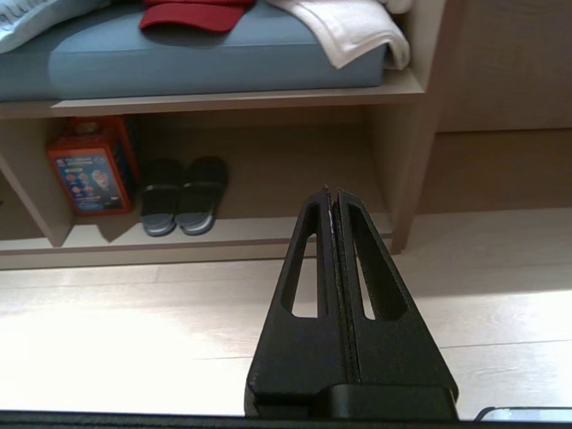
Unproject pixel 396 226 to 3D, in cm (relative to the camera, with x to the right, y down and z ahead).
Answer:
(25.5, 2.8, 89.0)

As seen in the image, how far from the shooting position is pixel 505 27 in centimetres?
109.2

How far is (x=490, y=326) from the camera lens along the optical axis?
80.6cm

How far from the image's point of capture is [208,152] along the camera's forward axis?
3.797 ft

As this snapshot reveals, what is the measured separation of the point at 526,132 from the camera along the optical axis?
4.227 ft

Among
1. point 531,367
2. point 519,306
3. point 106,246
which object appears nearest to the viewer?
point 531,367

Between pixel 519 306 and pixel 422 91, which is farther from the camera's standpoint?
pixel 519 306

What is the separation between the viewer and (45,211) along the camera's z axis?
0.868 metres

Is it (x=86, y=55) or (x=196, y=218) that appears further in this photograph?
(x=196, y=218)

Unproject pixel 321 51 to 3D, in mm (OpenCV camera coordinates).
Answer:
(59, -269, 640)

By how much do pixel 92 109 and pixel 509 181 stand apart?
3.586ft

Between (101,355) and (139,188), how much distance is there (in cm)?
42.2

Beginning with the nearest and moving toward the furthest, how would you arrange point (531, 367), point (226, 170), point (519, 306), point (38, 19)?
point (38, 19) < point (531, 367) < point (519, 306) < point (226, 170)

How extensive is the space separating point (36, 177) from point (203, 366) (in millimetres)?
534

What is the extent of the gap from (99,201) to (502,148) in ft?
3.951

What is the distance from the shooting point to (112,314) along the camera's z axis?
86.5 cm

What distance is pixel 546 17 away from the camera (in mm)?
1075

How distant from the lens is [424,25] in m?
0.653

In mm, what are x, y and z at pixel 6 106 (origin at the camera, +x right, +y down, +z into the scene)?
(-483, -187, 682)

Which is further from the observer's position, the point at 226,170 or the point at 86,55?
the point at 226,170

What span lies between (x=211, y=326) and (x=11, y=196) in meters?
0.676

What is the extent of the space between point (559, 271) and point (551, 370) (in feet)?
0.883

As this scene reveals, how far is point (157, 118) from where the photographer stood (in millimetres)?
1219
